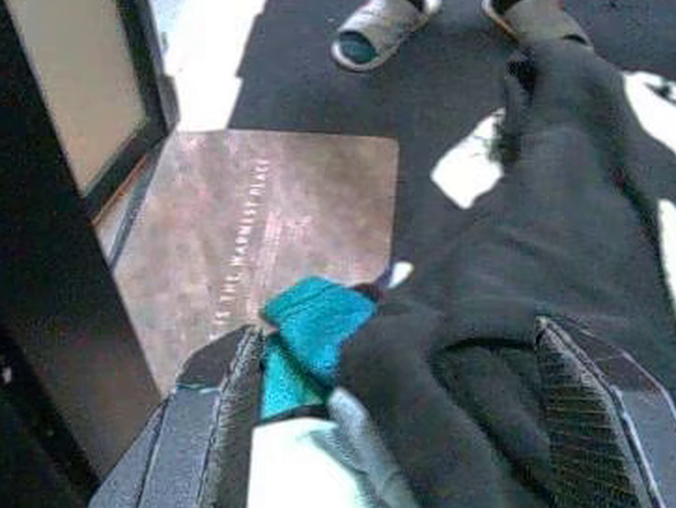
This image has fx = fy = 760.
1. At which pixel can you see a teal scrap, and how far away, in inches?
(314, 322), 11.1 inches
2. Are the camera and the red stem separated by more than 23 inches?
Not in this picture
